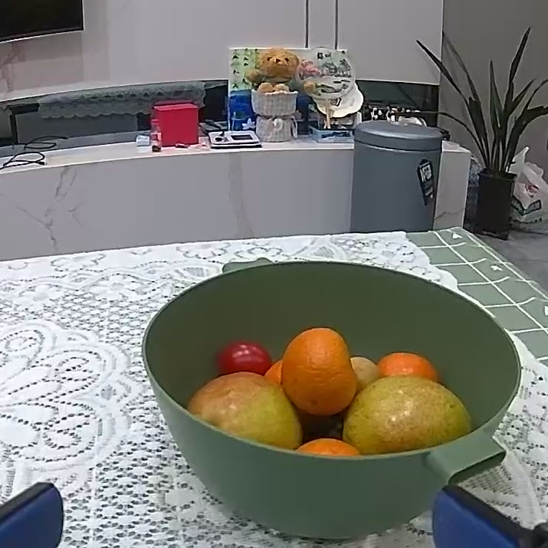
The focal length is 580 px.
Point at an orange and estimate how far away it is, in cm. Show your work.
Position in the image: (319, 378)
Edge pixels: (305, 331), (329, 415)
Apparent span = sqrt((329 - 305)**2 + (415 - 331)**2) = 87 px
Real span ~ 4.5 cm
Distance from the camera = focal length * real span / apparent span = 580 * 4.5 / 87 = 30.0 cm
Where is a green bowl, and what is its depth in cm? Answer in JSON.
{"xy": [383, 312], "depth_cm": 37.5}
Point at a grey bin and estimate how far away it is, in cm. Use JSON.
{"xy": [396, 160], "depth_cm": 142.7}
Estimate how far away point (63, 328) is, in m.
0.477
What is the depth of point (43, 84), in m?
1.611
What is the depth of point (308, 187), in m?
1.668
